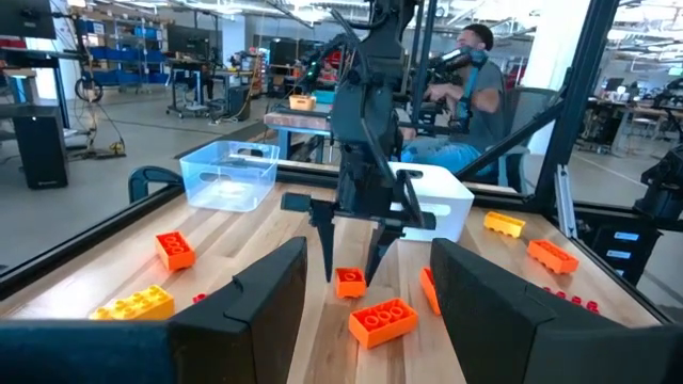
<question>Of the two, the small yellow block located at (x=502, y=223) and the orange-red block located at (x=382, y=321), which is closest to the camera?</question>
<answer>The orange-red block.</answer>
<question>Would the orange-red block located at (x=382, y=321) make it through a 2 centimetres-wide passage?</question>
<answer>No.</answer>
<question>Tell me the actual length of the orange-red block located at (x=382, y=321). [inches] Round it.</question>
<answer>3 inches.</answer>
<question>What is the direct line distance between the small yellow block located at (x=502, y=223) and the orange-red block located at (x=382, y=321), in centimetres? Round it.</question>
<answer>39 centimetres.</answer>
